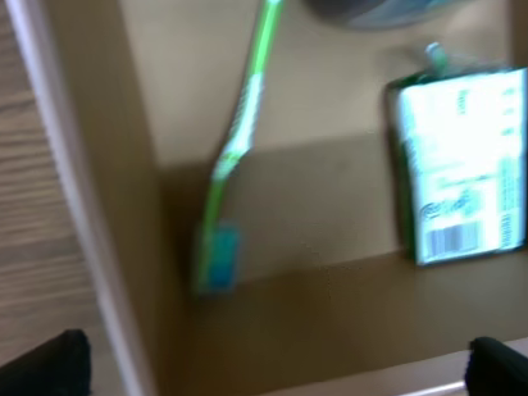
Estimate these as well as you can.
Operator question: how far should I jog the arm left/right and up/down to center on the green packet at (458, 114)?
A) 0.08 m to the left; 0.03 m up
B) 0.08 m to the right; 0.03 m up
C) 0.08 m to the right; 0.03 m down
D) 0.08 m to the left; 0.03 m down
B) 0.08 m to the right; 0.03 m up
What is the depth gap between the gripper fingertips and the container at (341, 331), along the approach direction only?
A) 0.09 m
B) 0.06 m
B) 0.06 m
Based on this wrist cam shot, is the container at (341, 331) left of where the TCP is now?
A) Yes
B) No
B) No
how far ahead along the gripper direction is the green packet
A) 0.03 m
B) 0.12 m
C) 0.05 m
B) 0.12 m
